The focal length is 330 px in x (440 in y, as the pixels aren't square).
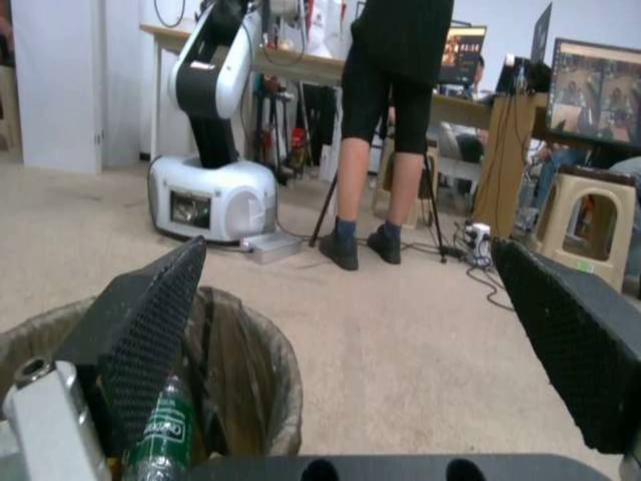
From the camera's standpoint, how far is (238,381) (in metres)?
0.43

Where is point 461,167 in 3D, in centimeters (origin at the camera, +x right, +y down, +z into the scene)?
(94.2, -37.4, 219.6)

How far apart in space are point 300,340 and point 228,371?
407mm

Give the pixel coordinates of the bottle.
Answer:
(161, 427)

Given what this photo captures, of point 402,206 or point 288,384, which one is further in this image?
point 402,206

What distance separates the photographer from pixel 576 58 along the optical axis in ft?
4.49

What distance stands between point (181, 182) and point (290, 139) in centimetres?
145.1

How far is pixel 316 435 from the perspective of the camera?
58.9 cm

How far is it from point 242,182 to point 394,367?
2.328 ft

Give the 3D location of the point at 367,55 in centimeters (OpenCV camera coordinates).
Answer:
(16.3, -50.2, 116.9)

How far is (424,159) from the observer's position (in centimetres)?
133.6

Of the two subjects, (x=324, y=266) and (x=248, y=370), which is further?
(x=324, y=266)

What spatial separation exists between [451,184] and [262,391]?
242.4 cm

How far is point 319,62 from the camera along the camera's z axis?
1619mm

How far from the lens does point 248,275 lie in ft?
3.48

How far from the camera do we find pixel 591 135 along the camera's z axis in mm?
1352

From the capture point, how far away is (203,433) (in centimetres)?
44.4

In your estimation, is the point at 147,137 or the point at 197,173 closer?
the point at 197,173
